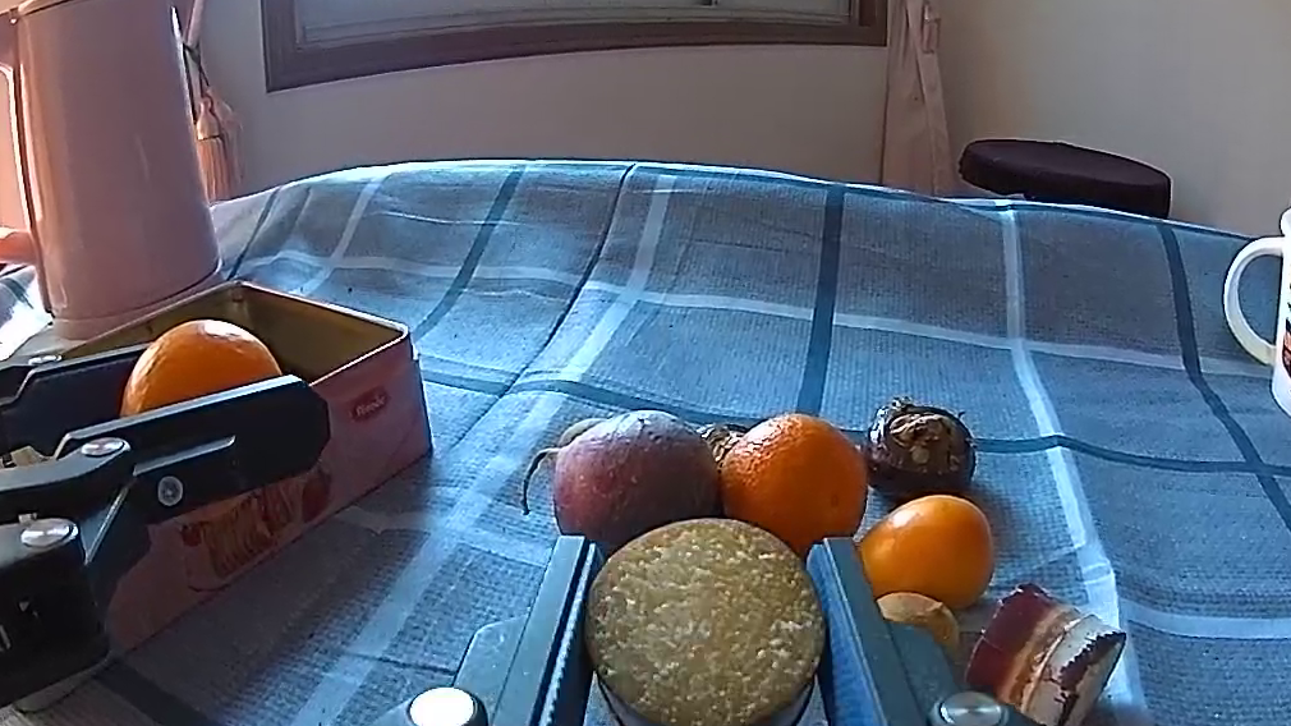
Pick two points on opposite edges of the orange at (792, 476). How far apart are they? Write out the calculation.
Actual span ~ 4.4 cm
Edges: (733, 445), (862, 514)
Apparent span = sqrt((862 - 733)**2 + (514 - 445)**2) = 146 px
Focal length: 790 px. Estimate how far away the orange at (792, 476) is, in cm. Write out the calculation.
Distance = focal length * actual span / apparent span = 790 * 4.4 / 146 = 23.8 cm
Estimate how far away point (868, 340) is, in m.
0.39
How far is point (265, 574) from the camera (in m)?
0.22
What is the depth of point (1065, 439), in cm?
30.1
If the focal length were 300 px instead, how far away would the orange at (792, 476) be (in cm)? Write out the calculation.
Distance = focal length * actual span / apparent span = 300 * 4.4 / 146 = 9.0 cm
